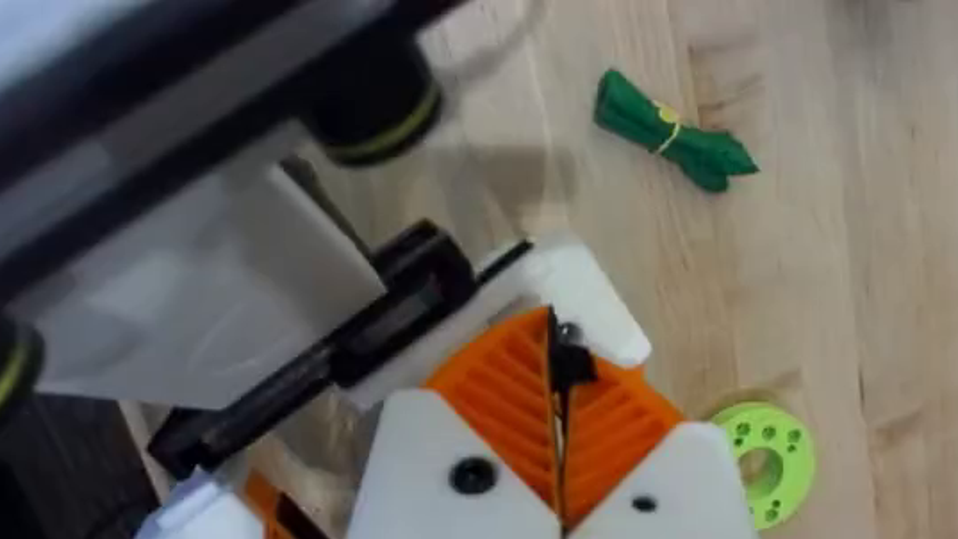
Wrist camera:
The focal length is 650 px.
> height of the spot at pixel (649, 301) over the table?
About 0.0 cm
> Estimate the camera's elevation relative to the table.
About 37.8 cm
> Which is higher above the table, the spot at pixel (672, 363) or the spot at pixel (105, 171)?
The spot at pixel (105, 171)
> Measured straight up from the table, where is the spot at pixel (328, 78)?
About 30.2 cm
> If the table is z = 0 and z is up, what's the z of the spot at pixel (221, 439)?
About 18.7 cm
